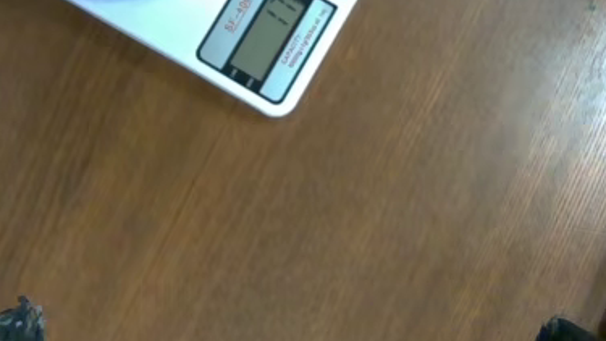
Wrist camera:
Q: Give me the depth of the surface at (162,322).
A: Roughly 30.1cm from the viewpoint.
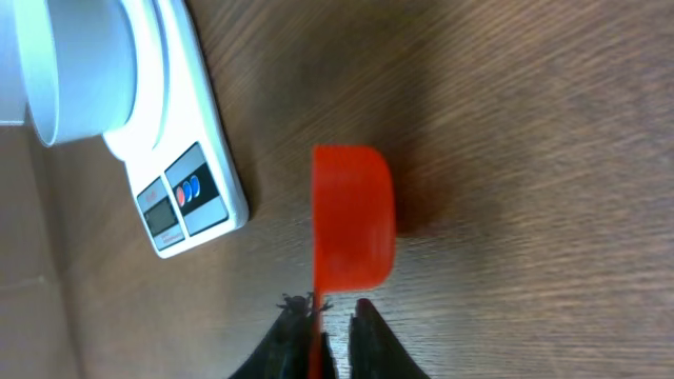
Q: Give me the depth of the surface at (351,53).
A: Roughly 16.0cm from the viewpoint.
